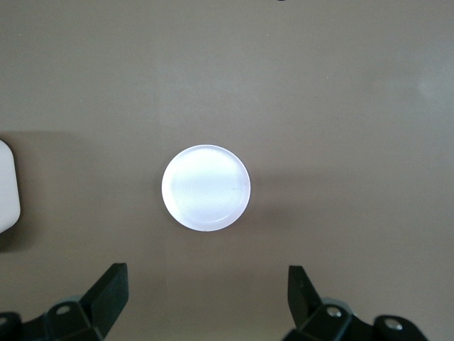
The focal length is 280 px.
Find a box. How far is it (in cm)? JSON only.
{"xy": [6, 186], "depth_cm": 52.8}
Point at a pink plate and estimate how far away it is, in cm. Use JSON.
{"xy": [206, 187], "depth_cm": 59.0}
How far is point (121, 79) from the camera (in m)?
0.552
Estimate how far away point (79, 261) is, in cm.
60.7
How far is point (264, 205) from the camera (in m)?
0.602
